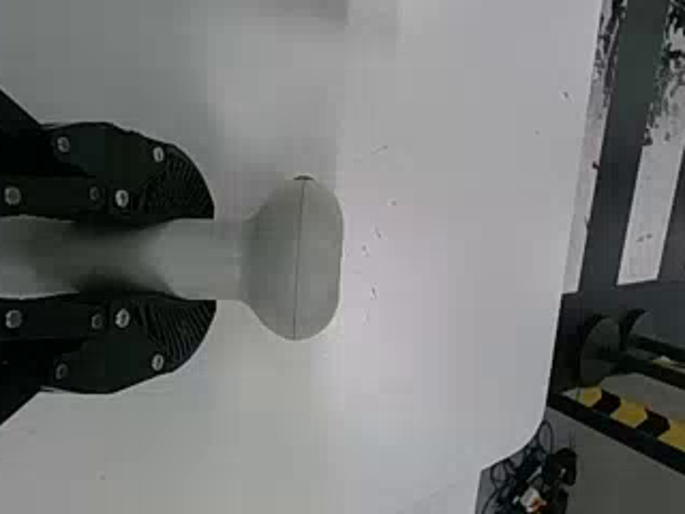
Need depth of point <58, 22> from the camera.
Around 18.2 cm
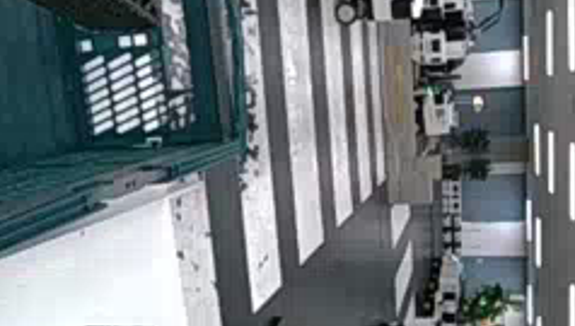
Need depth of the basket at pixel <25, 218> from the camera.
Around 24.3 cm
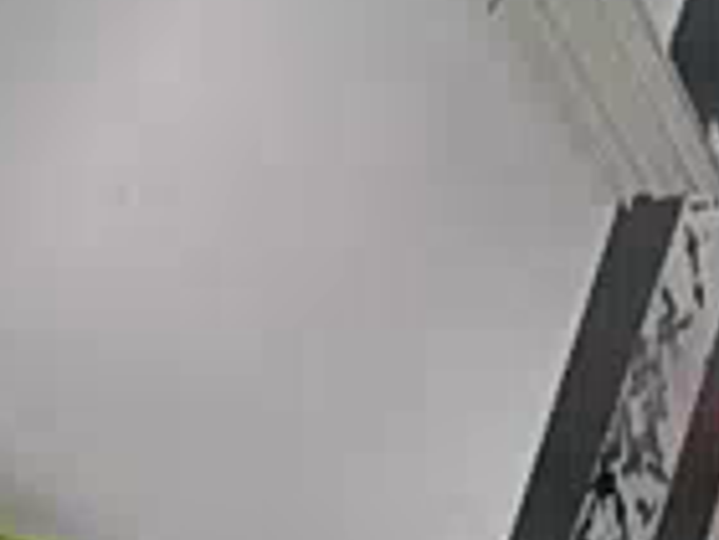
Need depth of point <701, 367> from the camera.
Around 284.4 cm
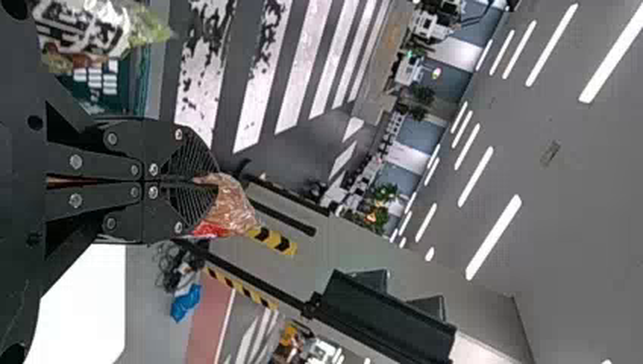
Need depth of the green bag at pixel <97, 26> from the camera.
Around 32.9 cm
